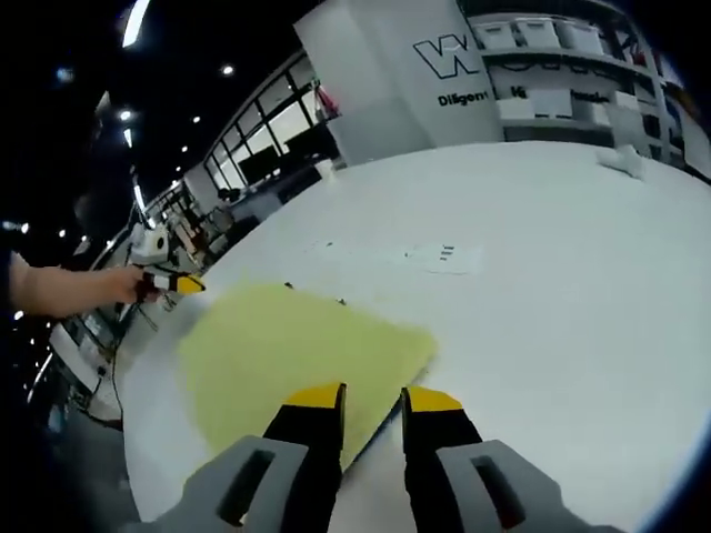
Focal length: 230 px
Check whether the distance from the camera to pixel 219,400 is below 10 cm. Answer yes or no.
no

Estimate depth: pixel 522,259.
20.3 cm

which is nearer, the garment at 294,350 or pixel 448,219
the garment at 294,350

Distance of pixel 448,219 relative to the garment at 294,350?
25.9 cm

